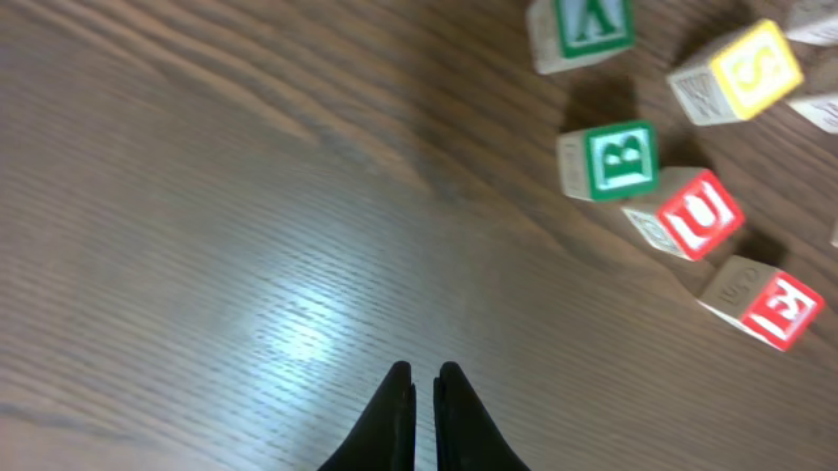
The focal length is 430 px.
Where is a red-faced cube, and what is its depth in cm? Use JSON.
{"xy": [754, 296], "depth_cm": 19.2}
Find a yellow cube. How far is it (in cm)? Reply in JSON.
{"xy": [740, 73], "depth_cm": 17.3}
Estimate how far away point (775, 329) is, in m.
0.19
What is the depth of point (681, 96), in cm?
20.0
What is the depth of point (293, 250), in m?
0.21
